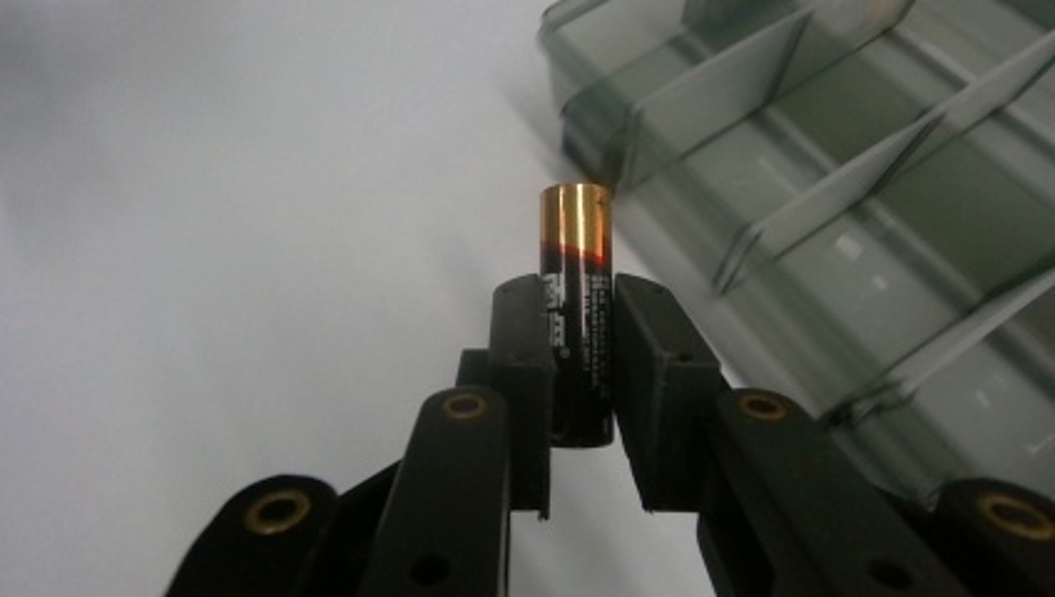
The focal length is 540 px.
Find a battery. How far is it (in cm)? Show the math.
Pixel: (576, 205)
Edges: (576, 185), (576, 446)
Size in the image = 446 - 185 = 261 px
Physical size ≈ 4.4 cm
Distance = focal length × physical size / size in the image = 540 × 4.4 / 261 = 9.1 cm
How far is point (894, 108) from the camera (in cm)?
19.1
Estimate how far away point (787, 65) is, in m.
0.18
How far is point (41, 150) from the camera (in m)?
0.23
